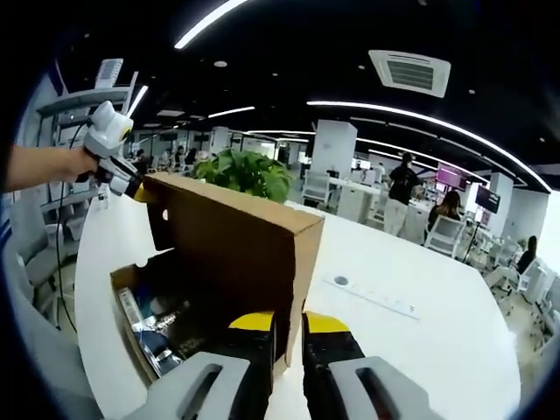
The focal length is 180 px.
Point (362,258) vs point (161,164), which is nearer the lens?

Point (362,258)

How far do you reckon point (161,164) is from point (410,257)?

About 6.027m

Compute the depth of point (338,350) in camera coordinates.

About 0.063m

Which is further into the scene, point (410,257) or point (354,332)?

Point (410,257)

What is the Euclidean distance between point (338,350) and point (433,227)?

About 2.575m

How far does the camera sit from point (347,208)?

About 3.039m

